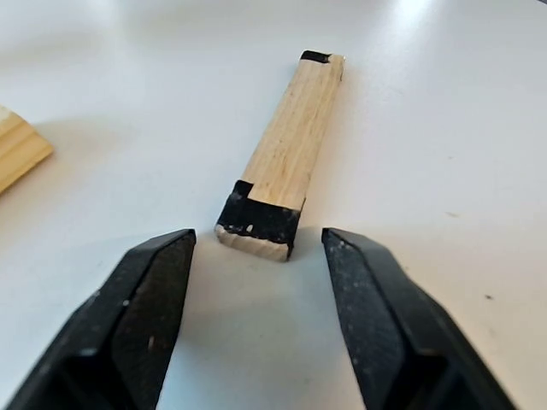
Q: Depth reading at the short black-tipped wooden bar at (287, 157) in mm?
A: It's roughly 113 mm from the lens.
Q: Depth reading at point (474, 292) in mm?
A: Roughly 96 mm.
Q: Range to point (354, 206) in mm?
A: Depth: 117 mm.
